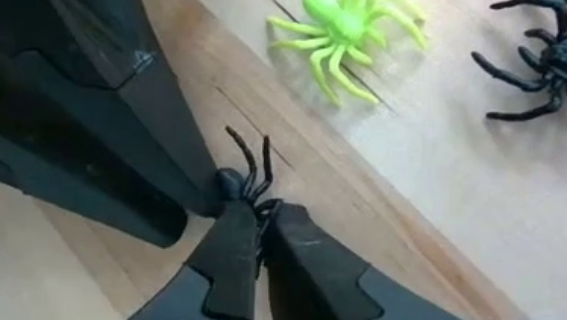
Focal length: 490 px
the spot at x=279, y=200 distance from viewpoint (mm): 107
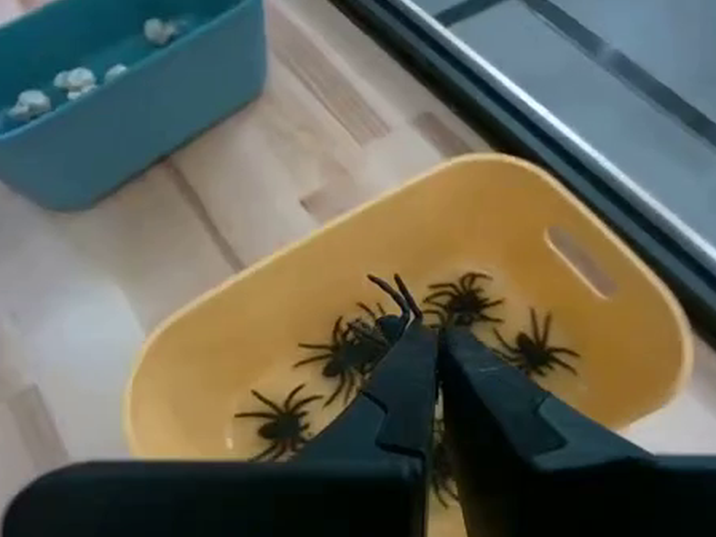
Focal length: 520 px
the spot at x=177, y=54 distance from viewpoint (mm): 223
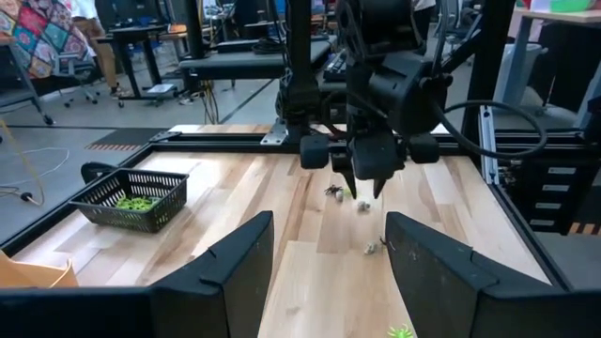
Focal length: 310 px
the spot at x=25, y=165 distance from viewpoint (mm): 2710
